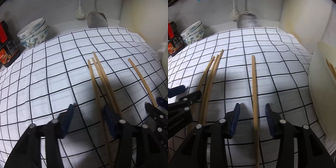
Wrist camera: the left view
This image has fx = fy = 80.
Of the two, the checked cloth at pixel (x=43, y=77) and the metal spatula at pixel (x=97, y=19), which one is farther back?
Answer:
metal spatula
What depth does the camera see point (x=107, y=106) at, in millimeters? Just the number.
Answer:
103
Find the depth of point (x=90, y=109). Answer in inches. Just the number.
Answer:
4.9
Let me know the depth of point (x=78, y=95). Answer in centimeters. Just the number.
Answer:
13.9
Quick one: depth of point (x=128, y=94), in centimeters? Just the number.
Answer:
13.4
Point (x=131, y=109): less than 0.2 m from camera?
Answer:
yes
